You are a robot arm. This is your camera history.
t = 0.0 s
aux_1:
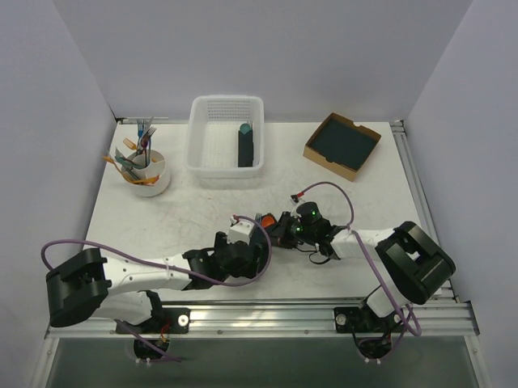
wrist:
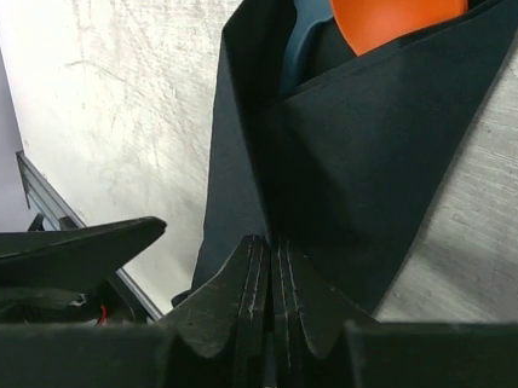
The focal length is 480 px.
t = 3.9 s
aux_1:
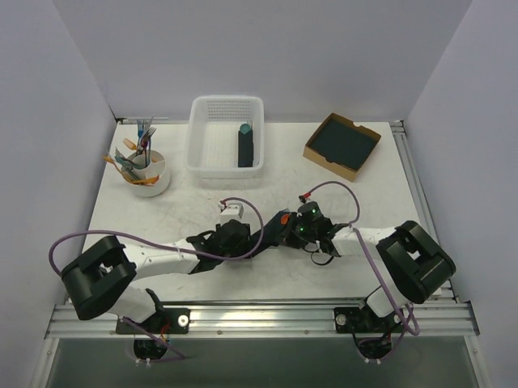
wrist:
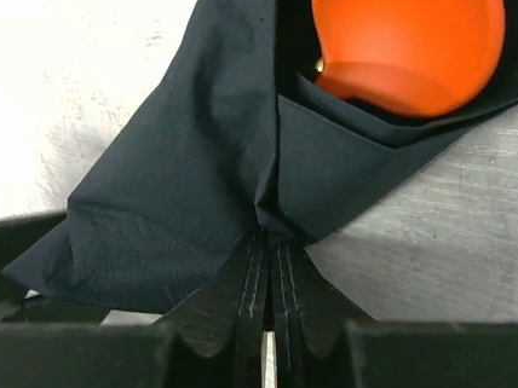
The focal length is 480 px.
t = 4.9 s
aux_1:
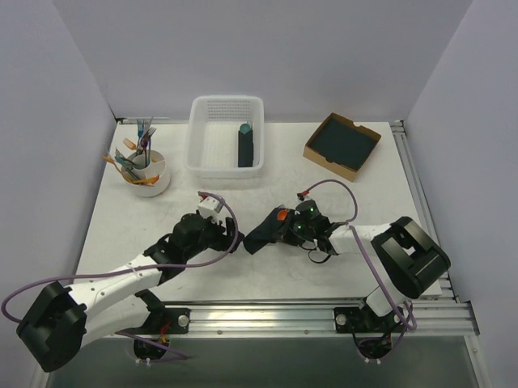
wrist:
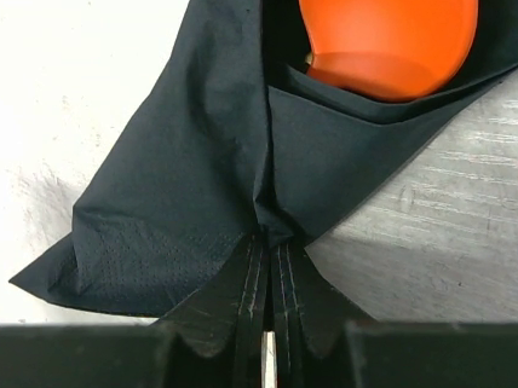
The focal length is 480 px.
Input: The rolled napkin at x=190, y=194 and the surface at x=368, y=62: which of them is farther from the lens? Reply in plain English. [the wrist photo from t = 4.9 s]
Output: The rolled napkin at x=190, y=194, it's more distant.
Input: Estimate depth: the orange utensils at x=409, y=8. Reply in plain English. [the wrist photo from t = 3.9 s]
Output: The camera is 8.4 cm from the orange utensils at x=409, y=8.
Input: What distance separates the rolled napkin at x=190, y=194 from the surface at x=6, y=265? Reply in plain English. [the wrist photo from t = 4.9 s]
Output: Roughly 29.1 cm.
